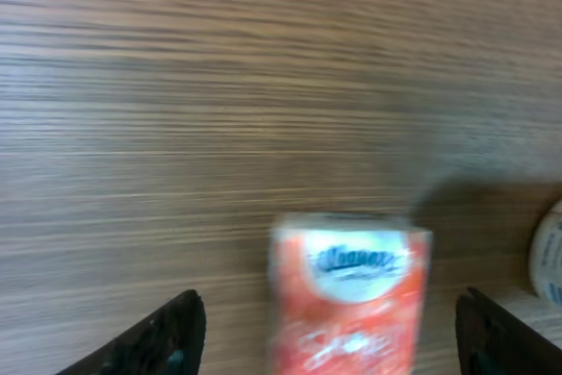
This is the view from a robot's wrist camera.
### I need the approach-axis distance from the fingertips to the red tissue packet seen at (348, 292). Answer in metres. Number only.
0.015

